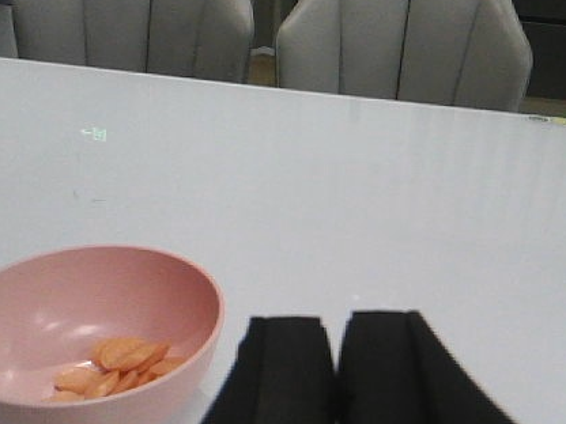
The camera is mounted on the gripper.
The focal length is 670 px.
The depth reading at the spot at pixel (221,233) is 21.6 inches.
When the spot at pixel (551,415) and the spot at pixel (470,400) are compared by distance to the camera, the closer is the spot at pixel (470,400).
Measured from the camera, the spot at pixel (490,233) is 22.6 inches away.
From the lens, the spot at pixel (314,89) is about 50.2 inches away.
